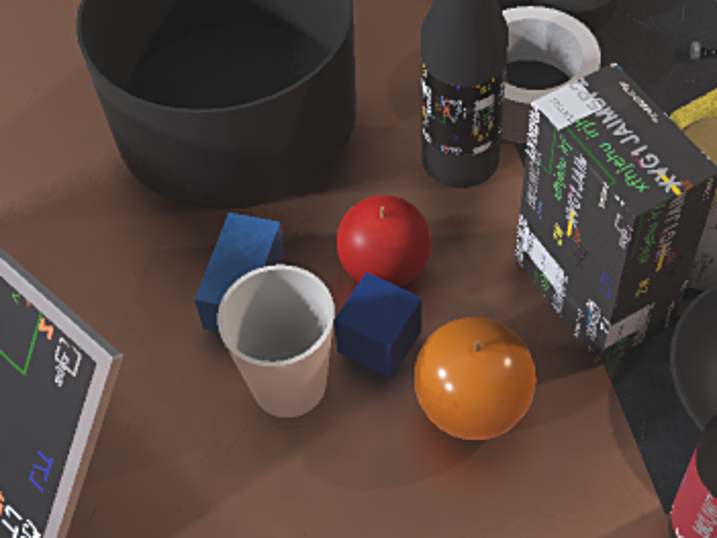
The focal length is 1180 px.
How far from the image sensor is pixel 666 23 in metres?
0.976

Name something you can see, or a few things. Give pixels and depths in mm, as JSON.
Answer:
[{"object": "pot", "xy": [240, 46], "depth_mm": 978}, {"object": "bottle", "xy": [464, 60], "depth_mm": 775}, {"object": "box", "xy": [611, 209], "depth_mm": 681}]

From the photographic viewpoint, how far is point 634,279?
2.376 feet

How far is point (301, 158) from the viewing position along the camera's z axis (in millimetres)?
869

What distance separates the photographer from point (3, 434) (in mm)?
692

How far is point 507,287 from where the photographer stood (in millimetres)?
843

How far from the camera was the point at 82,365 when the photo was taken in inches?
25.02

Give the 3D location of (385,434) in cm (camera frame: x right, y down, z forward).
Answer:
(1.8, 10.7, 78.6)

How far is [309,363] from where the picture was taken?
729mm

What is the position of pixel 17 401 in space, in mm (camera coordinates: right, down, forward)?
(-190, 73, 677)

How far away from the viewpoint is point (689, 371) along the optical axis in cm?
78.0
